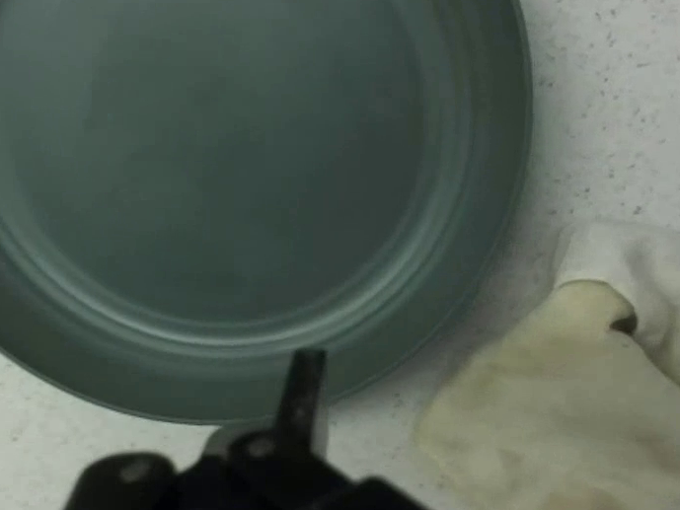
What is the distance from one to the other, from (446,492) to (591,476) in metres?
0.069

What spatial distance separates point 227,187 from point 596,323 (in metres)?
0.160

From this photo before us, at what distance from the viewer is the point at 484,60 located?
282mm

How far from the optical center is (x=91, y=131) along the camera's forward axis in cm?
30.9

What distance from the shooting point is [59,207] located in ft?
1.046

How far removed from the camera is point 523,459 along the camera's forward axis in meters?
0.329

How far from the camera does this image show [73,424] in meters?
0.347

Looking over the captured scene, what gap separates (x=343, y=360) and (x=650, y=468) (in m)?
0.143

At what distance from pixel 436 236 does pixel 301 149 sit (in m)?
0.067

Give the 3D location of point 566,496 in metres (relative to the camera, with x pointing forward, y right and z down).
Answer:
(0.333, 0.107, 0.114)

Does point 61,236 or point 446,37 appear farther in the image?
point 61,236

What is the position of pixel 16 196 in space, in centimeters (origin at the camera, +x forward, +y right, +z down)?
(31.9, -13.8, -2.5)

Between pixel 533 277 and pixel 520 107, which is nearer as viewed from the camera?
pixel 520 107

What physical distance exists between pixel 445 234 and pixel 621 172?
79 millimetres

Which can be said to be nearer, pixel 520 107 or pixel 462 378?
pixel 520 107

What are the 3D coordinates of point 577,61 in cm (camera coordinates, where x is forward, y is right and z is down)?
(29.1, 9.6, -7.8)

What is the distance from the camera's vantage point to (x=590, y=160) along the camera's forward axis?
0.985 ft

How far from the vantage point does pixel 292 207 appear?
0.312 metres

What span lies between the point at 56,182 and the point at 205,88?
3.02 inches

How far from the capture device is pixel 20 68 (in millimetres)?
305

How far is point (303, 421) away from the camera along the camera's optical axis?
126mm
